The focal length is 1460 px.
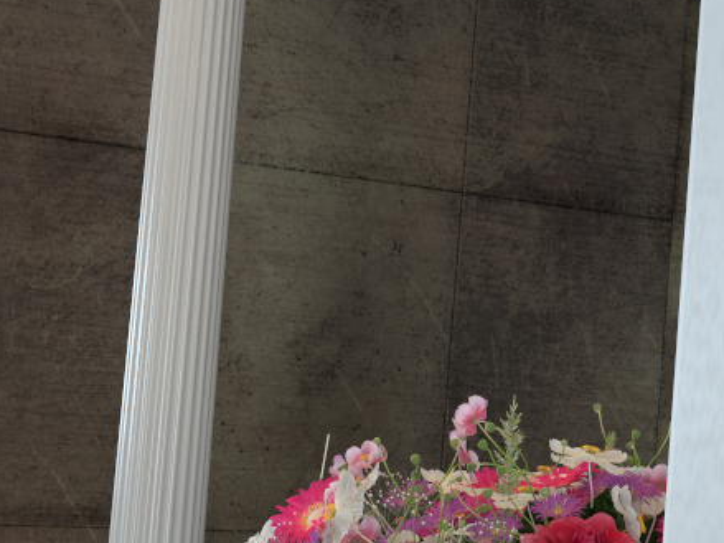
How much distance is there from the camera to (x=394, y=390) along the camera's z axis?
13.8ft

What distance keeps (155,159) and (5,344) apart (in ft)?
4.13

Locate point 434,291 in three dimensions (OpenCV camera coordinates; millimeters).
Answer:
(213, 58, 4264)

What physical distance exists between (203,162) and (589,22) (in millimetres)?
2086

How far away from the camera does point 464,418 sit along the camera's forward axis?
3.73 feet

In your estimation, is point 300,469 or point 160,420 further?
point 300,469

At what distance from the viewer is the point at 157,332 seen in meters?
2.71

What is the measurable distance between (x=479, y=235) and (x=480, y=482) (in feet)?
9.96

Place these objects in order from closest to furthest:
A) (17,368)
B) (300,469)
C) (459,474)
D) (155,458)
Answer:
(459,474), (155,458), (17,368), (300,469)

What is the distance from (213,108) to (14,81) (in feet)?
4.20

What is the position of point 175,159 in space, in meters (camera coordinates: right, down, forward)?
(-0.34, -0.21, 2.73)

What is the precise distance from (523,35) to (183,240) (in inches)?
77.8

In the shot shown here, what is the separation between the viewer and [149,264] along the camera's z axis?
2.73 m

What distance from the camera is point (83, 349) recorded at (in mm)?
3894

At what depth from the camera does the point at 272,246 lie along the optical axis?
4.09m

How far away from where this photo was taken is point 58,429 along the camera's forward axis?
3864 millimetres

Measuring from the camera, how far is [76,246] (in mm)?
3896

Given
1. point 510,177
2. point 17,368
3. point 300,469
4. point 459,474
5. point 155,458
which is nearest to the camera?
point 459,474

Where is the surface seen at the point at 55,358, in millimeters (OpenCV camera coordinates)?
(-795, 228, 3868)

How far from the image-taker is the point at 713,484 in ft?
1.07

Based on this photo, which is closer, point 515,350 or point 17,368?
point 17,368

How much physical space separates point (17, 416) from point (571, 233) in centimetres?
171

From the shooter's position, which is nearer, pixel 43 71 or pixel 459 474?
pixel 459 474
